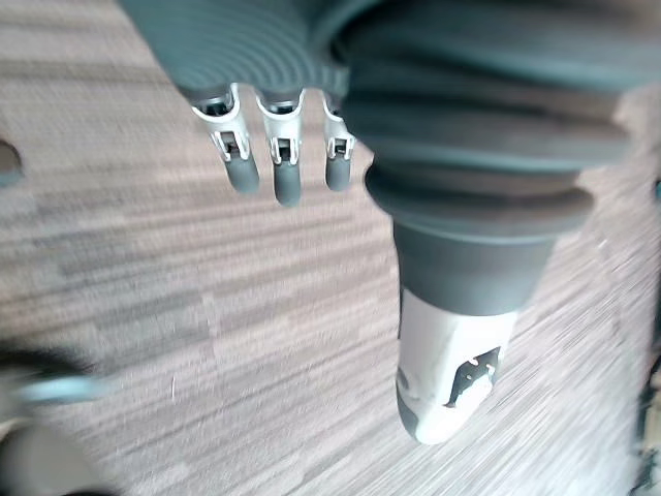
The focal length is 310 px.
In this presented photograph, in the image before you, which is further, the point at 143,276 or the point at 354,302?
the point at 354,302

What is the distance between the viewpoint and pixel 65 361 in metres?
0.46

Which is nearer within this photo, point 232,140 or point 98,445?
point 232,140

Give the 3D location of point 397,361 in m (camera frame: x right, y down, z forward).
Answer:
(0.163, 0.290, 0.869)

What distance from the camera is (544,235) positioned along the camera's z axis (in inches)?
2.36

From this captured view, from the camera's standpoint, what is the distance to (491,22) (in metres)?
0.04

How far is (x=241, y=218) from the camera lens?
1.917 ft

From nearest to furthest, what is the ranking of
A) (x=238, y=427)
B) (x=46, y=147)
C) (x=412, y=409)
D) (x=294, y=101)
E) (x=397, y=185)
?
(x=397, y=185)
(x=412, y=409)
(x=294, y=101)
(x=46, y=147)
(x=238, y=427)

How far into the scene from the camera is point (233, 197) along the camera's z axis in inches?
22.50

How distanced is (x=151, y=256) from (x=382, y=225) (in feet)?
1.64

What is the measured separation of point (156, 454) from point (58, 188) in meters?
0.47

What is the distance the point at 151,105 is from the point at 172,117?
0.104ft

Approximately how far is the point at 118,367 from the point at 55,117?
38.0cm

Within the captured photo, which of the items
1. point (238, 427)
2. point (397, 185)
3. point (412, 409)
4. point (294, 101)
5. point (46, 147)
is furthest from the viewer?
point (238, 427)

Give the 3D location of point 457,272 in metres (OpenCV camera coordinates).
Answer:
(0.025, 0.003, 0.067)

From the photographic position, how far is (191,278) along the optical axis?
1.806ft

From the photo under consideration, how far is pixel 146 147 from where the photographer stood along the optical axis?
49.2 centimetres

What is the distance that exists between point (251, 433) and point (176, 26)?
0.74m

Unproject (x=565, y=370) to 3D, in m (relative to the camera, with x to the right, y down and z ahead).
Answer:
(1.155, 0.579, 1.594)

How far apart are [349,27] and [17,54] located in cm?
59.5

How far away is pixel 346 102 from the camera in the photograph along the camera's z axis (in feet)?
0.20

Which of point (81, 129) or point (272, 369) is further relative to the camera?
point (272, 369)

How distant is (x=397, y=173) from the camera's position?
6.1 centimetres
